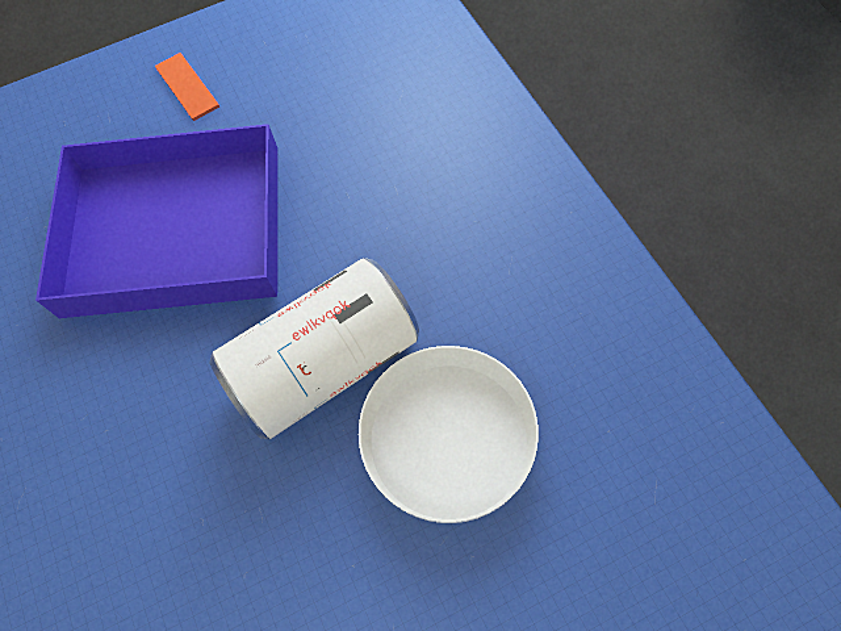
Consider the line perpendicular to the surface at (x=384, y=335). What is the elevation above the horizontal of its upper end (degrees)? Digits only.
34
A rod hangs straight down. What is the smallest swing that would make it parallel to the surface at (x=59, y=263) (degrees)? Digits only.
0
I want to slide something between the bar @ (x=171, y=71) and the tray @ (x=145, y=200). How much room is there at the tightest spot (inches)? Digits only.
1.5
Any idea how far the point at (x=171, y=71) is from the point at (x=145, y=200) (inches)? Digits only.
5.2
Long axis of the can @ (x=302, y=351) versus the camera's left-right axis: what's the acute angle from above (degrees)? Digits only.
35
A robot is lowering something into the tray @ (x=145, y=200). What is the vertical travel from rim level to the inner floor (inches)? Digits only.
1.1
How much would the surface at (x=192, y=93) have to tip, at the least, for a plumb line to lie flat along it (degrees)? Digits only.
90
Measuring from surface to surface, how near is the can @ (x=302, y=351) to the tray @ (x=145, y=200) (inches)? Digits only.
1.3
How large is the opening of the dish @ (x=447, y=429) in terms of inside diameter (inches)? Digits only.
4.3
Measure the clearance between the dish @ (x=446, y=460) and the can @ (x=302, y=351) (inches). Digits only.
0.2
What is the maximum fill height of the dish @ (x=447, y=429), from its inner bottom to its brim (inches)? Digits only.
1.0
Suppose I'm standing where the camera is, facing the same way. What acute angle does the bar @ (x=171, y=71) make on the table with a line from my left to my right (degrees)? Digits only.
55
